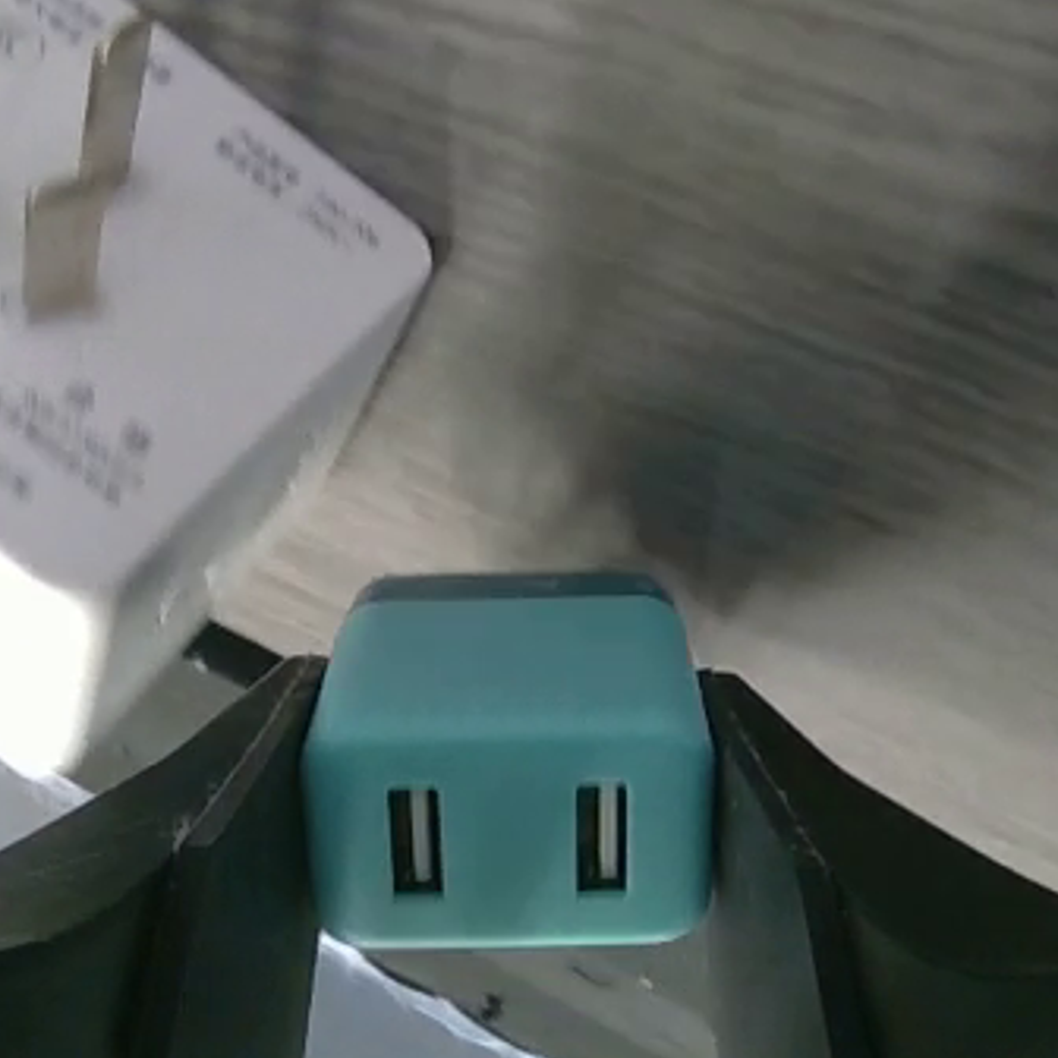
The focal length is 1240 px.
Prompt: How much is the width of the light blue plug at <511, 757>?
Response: 39 millimeters

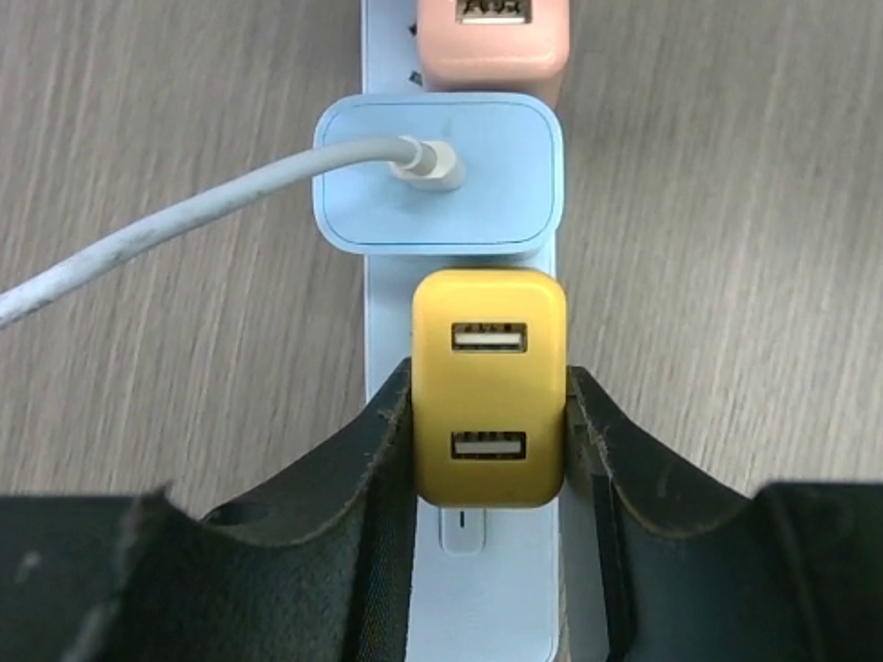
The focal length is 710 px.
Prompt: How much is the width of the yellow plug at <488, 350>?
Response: 25 millimeters

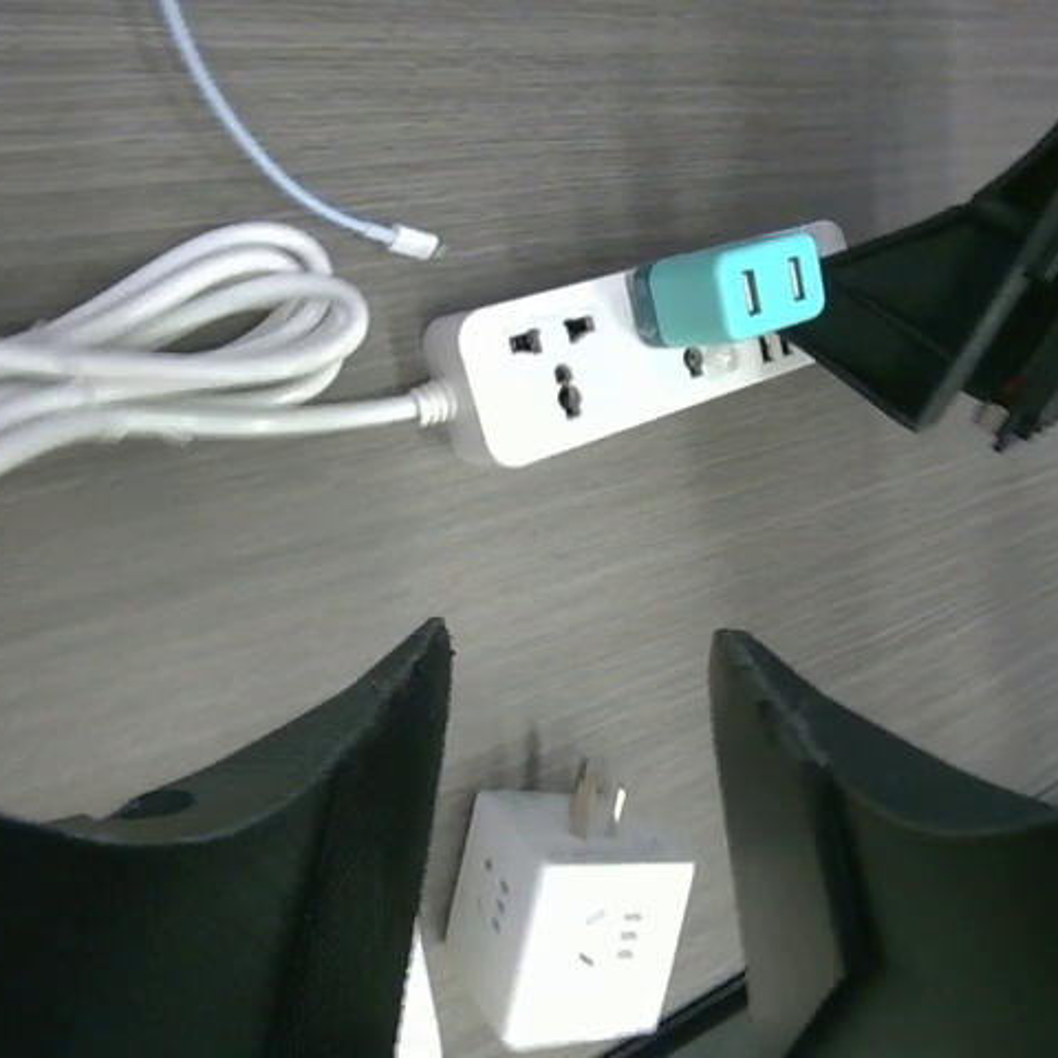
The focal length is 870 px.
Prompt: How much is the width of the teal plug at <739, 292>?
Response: 25 millimeters

